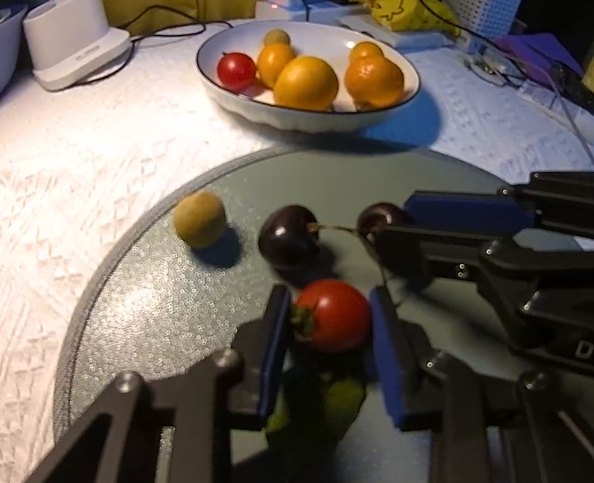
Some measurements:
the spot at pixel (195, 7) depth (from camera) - 32.1 cm
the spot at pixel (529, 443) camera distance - 4.9 cm
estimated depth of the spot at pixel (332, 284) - 11.4 cm
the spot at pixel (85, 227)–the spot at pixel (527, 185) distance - 21.9 cm
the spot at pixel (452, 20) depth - 33.3 cm
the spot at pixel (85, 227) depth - 14.9 cm
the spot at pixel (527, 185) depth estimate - 12.3 cm
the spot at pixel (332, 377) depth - 11.9 cm
